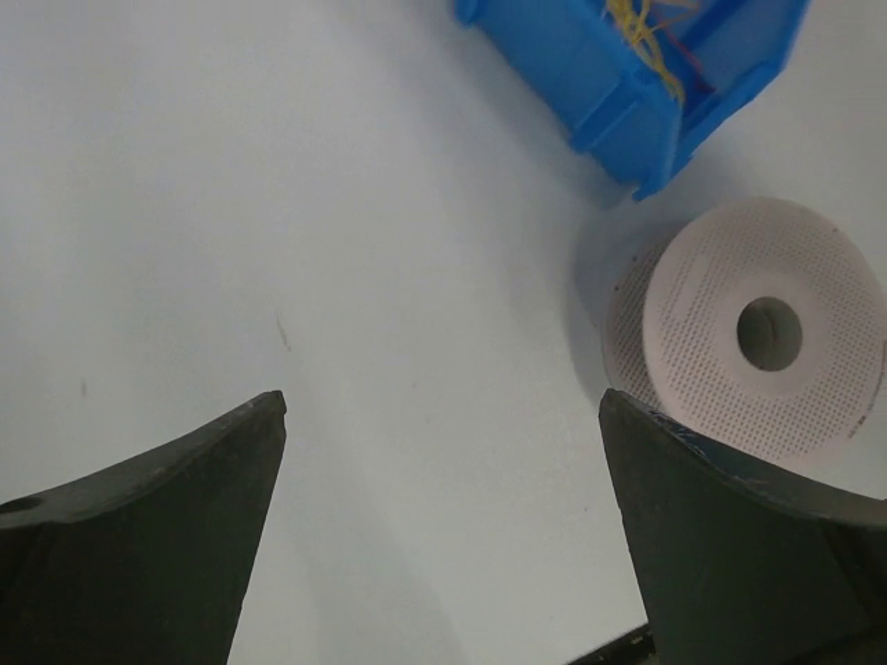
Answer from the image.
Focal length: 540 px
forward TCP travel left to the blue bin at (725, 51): 37 cm
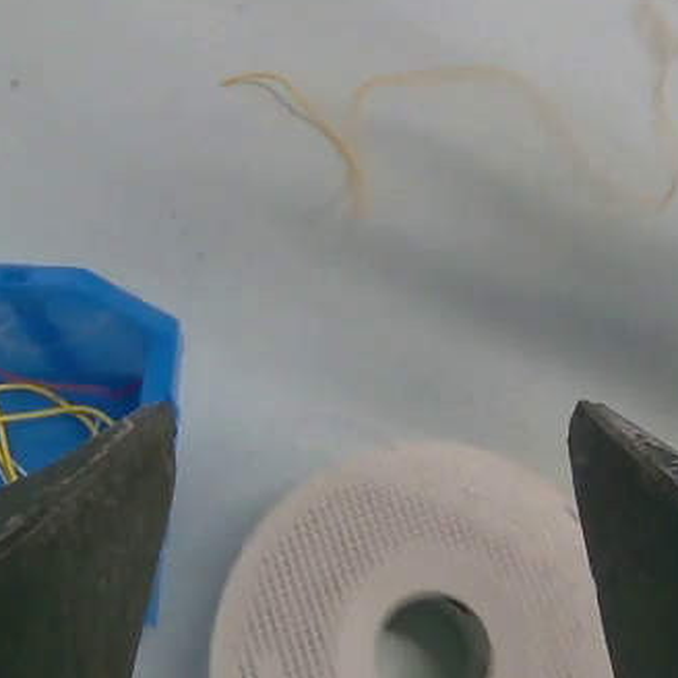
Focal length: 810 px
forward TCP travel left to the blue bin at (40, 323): 18 cm
